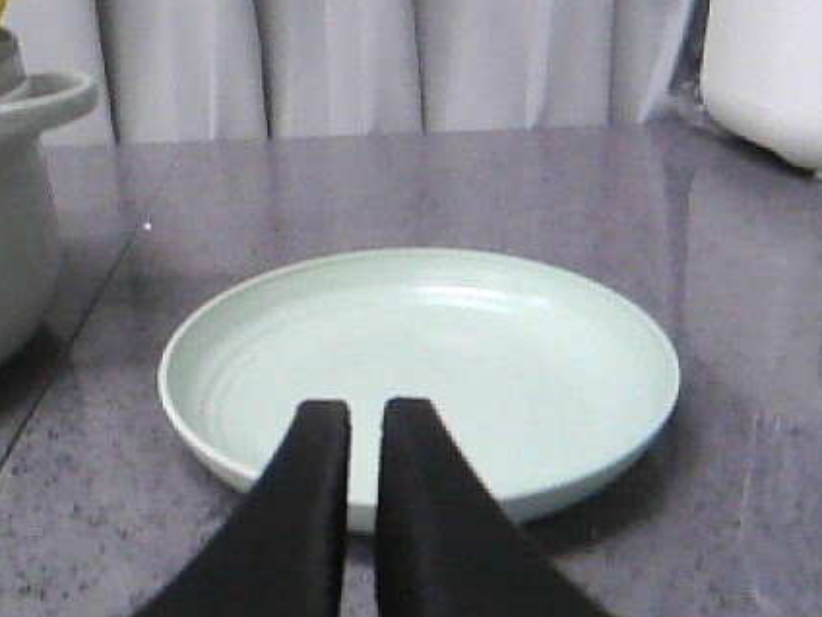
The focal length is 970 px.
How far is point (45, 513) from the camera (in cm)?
33.3
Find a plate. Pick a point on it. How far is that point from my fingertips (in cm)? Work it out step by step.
Where the fingertips would meet: at (368, 471), depth ~ 12.0 cm
Plate: at (547, 375), depth ~ 39.5 cm
Forward = object depth - fingertip depth = 39.5 - 12.0 = 27.5 cm
Right of the fingertips ~ 7.3 cm
Down from the fingertips ~ 2.9 cm
Total distance = sqrt(forward**2 + right**2 + down**2) = sqrt(27.5**2 + 7.3**2 + 2.9**2) = 28.6 cm
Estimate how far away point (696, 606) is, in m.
0.283
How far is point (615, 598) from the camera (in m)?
0.286
